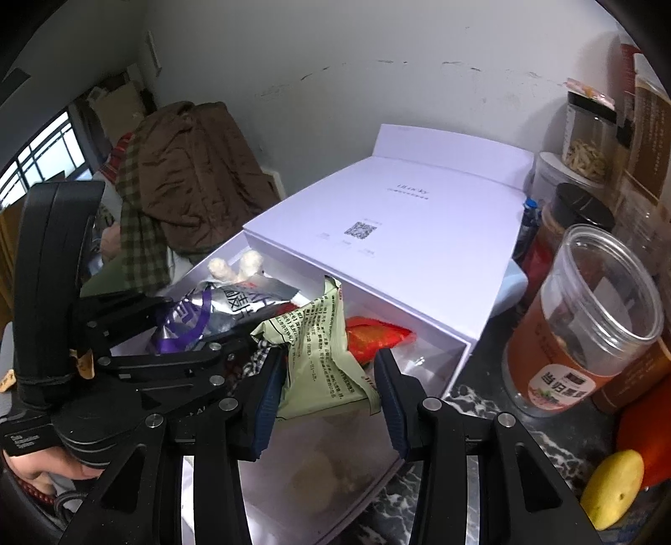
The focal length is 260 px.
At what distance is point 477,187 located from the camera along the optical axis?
0.230 metres

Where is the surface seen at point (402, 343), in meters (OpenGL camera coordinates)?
(0.041, -0.033, -0.144)

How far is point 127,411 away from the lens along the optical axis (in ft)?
0.214

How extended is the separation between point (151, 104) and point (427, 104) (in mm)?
2839

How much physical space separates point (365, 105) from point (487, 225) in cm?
30.7

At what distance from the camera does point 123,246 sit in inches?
19.99

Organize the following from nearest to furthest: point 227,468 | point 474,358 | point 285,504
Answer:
point 227,468, point 285,504, point 474,358

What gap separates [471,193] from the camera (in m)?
0.222

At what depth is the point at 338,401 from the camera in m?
0.100

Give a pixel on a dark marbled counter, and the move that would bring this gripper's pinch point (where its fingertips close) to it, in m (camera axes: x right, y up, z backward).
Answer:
(482, 403), offset (0.106, -0.046, -0.018)

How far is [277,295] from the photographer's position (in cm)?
16.0

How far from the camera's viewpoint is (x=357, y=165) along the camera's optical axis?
0.311 meters

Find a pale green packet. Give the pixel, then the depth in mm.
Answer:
[319,348], 112 mm

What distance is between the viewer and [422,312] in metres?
0.137

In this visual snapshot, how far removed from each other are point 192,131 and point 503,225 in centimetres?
72.5

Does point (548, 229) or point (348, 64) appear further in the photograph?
point (348, 64)

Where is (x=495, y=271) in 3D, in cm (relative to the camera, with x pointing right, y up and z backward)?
(10.9, 1.0, -14.7)

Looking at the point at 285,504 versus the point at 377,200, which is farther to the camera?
the point at 377,200

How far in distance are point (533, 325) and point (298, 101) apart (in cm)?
56.7
